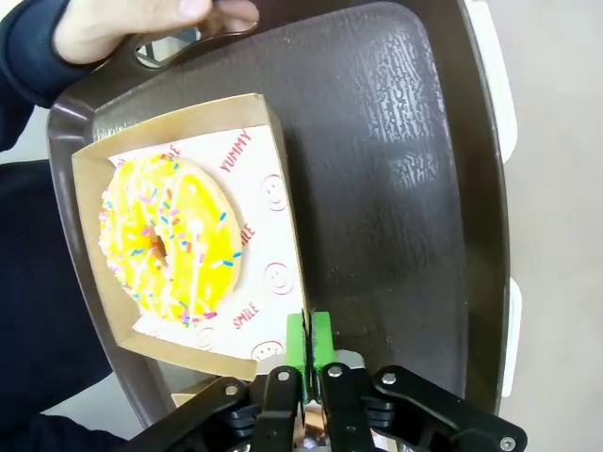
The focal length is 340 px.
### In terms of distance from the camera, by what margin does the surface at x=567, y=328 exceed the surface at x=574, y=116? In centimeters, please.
about 5.1 centimeters

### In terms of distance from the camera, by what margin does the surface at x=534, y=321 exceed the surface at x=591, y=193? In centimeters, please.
about 5.3 centimeters

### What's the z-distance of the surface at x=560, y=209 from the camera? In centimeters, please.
about 30.5 centimeters

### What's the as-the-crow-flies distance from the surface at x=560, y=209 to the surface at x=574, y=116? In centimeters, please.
about 10.9 centimeters

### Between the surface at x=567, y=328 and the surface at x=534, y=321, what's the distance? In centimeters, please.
about 5.5 centimeters

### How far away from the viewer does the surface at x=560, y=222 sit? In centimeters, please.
about 30.9 centimeters

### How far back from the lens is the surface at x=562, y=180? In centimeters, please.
about 29.8 centimeters

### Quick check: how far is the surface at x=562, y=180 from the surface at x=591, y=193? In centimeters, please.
about 4.6 centimeters

